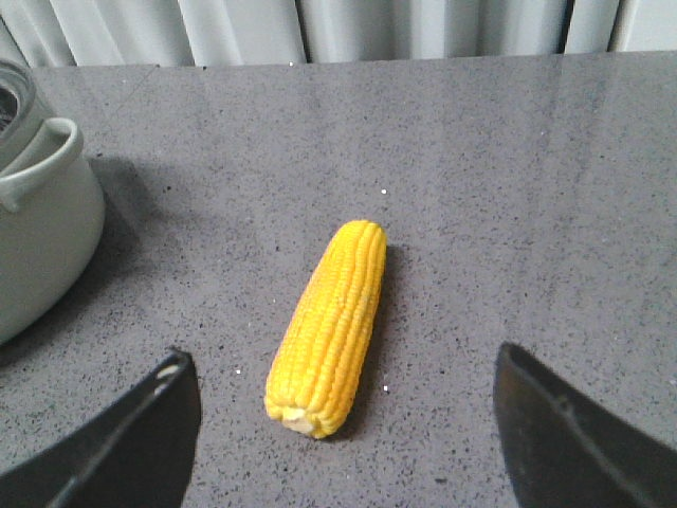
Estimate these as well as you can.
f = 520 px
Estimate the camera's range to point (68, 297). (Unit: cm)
Point (68, 297) sits about 40.7 centimetres away.
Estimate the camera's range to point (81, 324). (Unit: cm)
Point (81, 324) sits about 38.6 centimetres away.
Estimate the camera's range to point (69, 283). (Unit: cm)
Point (69, 283) sits about 39.0 centimetres away.
